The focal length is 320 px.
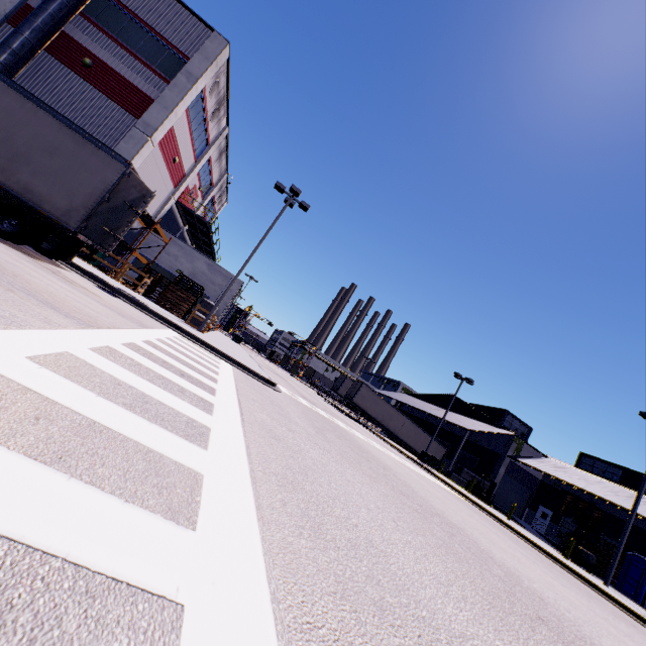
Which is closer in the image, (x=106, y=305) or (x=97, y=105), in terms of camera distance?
(x=106, y=305)

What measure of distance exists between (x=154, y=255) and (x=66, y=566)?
27.1 metres

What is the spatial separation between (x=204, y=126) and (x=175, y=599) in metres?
27.9

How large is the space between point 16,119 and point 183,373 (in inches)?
388

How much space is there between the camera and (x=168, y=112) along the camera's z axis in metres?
17.7

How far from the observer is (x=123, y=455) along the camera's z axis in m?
2.37

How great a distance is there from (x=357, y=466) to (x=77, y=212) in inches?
432

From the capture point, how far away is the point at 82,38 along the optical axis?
16812 mm

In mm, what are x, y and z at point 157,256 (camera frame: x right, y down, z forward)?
(-12734, -5101, 24922)

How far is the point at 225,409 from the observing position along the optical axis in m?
5.62

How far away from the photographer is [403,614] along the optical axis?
8.47 feet

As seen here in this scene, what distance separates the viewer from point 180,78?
17938 millimetres

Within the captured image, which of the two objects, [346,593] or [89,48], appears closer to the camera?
[346,593]

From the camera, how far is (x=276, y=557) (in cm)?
229

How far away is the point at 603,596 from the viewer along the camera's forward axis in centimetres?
1324

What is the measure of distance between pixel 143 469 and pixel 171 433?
936 millimetres

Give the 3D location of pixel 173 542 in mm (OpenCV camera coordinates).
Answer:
(-850, 1245, 1832)

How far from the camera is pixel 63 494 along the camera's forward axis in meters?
1.70

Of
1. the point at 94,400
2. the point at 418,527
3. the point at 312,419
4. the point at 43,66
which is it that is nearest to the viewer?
the point at 94,400

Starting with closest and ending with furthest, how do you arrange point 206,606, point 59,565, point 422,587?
point 59,565, point 206,606, point 422,587

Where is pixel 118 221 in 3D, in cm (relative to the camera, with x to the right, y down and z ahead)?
(-680, -338, 1075)

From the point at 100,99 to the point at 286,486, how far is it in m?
22.1

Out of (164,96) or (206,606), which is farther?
(164,96)
